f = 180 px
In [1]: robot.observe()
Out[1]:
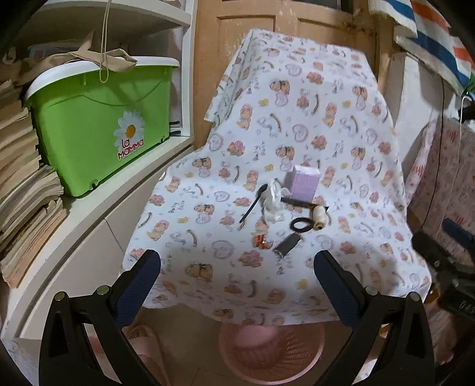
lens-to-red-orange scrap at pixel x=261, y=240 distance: 26.7 cm
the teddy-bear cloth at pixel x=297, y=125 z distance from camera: 31.4 cm
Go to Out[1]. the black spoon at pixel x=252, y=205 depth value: 32.4 cm
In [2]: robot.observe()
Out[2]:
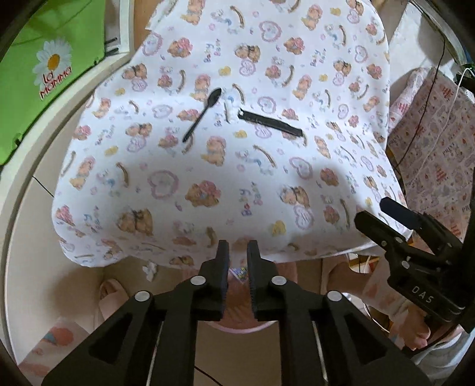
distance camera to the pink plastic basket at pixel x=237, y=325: 30.6 cm
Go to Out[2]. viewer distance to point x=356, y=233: 18.8 cm
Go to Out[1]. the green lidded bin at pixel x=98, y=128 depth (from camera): 27.2 cm
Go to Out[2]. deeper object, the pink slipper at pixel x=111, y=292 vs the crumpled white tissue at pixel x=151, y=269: the crumpled white tissue
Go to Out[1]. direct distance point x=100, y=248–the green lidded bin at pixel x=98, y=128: 25.0 cm
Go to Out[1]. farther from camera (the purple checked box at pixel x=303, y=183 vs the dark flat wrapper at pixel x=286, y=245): the purple checked box
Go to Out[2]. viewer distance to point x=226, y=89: 24.7 cm
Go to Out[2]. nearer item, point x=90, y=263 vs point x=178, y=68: point x=178, y=68
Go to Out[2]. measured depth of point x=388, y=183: 26.0 cm
